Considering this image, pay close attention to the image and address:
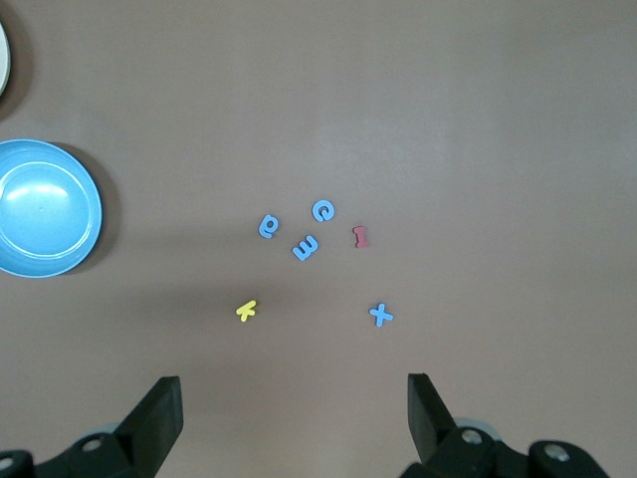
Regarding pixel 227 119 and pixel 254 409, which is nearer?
pixel 227 119

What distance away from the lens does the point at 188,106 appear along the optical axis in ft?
1.82

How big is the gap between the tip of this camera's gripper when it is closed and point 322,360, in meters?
0.47

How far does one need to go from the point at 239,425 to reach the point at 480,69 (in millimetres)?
668

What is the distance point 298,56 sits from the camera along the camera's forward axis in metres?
0.55

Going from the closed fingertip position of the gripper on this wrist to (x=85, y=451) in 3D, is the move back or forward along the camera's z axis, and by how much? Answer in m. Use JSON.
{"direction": "back", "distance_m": 0.063}

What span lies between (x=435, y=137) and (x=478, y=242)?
0.571ft

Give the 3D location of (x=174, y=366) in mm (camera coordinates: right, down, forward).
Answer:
(-232, 201, 608)

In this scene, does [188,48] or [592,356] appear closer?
[188,48]

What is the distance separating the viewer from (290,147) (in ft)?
1.86

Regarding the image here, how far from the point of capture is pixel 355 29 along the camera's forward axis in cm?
54.9

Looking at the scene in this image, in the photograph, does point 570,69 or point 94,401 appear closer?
point 570,69

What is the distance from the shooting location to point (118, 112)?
55.4 centimetres

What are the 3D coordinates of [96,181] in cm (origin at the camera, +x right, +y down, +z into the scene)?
(-33.2, -8.7, 56.6)

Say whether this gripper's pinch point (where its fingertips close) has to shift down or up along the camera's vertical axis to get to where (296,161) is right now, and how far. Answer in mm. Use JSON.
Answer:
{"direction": "up", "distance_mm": 176}

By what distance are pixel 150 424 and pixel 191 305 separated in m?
0.50

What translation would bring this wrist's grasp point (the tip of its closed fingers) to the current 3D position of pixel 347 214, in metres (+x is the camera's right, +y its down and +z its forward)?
(0.052, -0.099, 0.420)

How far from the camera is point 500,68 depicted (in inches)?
22.13

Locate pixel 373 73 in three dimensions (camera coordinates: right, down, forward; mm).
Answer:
(77, -243, 558)

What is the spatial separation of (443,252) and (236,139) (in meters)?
0.36

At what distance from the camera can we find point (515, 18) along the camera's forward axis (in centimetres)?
55.3

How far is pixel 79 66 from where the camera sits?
1.785ft

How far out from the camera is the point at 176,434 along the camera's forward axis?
144 millimetres

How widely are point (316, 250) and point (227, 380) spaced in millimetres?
254

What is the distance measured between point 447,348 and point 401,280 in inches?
5.40
